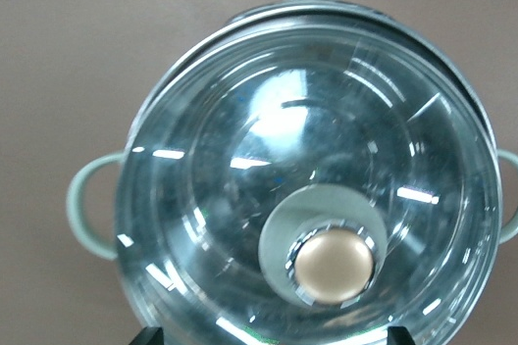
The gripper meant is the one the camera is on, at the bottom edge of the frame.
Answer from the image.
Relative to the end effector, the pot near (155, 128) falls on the left.
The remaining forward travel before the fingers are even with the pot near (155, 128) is 67 millimetres.
